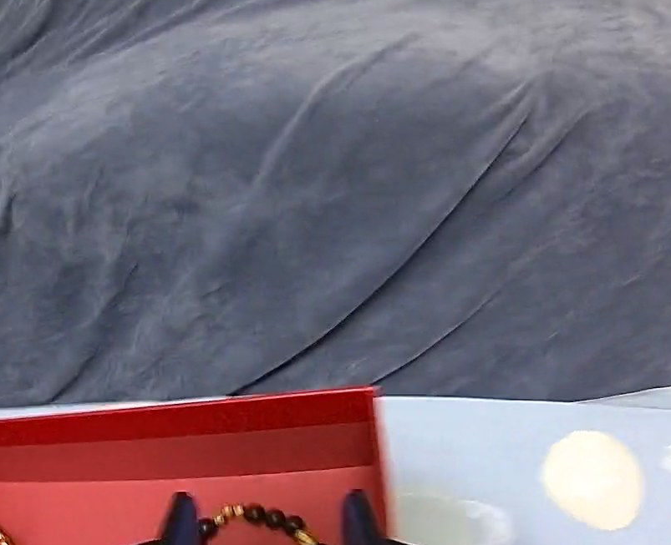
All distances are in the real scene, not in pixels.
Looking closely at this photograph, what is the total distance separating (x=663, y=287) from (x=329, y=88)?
502 millimetres

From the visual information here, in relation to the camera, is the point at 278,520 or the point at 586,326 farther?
the point at 586,326

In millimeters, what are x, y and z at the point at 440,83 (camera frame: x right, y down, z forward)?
(122, -217, 552)

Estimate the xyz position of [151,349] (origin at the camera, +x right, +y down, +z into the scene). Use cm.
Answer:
(-24.9, 10.1, 66.2)

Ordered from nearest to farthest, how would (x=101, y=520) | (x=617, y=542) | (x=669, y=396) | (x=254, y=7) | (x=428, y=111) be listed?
(x=617, y=542), (x=101, y=520), (x=669, y=396), (x=428, y=111), (x=254, y=7)

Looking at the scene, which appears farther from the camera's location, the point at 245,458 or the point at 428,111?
the point at 428,111

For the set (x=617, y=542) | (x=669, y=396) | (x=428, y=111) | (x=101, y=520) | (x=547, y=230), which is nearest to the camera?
(x=617, y=542)

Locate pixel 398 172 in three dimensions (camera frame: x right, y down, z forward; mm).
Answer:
(72, -114, 574)

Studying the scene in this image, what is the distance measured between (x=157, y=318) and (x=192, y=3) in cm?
55.5

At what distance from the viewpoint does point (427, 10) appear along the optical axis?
27.12 inches

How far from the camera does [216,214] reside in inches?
23.46

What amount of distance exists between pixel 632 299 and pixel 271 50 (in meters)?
0.562

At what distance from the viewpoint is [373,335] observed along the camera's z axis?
0.644 metres

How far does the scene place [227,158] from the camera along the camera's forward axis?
57.1 cm

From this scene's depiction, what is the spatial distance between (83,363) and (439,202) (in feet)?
1.787

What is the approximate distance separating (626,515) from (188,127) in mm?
552

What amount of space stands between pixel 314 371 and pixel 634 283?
17.74 inches

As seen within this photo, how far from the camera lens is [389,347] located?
649 mm

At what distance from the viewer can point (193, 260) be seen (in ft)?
2.035

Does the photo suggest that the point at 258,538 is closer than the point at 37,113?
Yes

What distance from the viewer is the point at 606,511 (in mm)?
170

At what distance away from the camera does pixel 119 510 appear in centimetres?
18.3

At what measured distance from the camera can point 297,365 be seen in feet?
2.163
